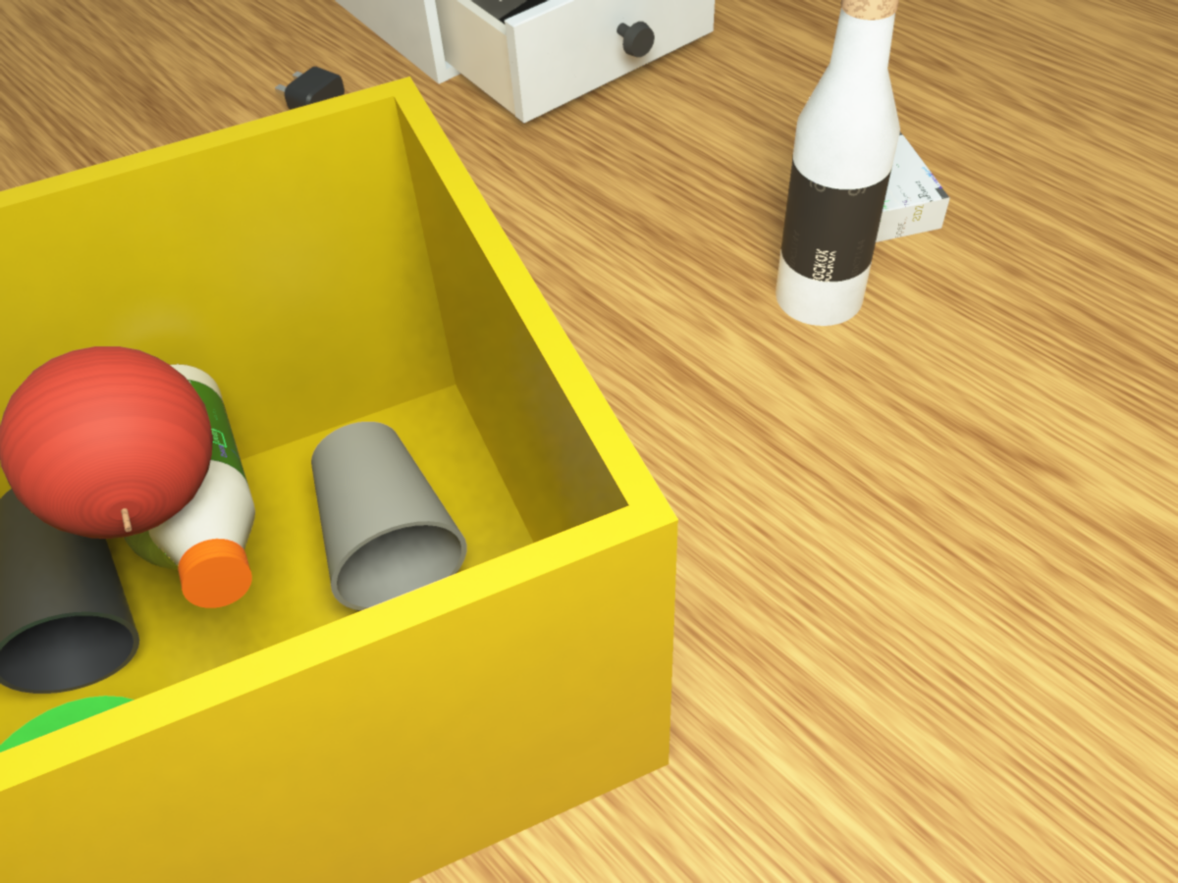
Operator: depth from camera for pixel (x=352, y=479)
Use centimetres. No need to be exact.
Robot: 57 centimetres
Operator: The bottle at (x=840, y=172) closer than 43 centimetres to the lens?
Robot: no
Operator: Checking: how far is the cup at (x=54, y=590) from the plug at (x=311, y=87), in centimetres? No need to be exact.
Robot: 51 centimetres
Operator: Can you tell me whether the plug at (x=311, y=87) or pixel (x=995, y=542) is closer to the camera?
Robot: pixel (x=995, y=542)
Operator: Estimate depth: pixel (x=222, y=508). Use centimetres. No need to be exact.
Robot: 49 centimetres
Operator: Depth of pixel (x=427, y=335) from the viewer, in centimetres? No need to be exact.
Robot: 66 centimetres
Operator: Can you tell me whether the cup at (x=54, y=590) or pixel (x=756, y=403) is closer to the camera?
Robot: the cup at (x=54, y=590)
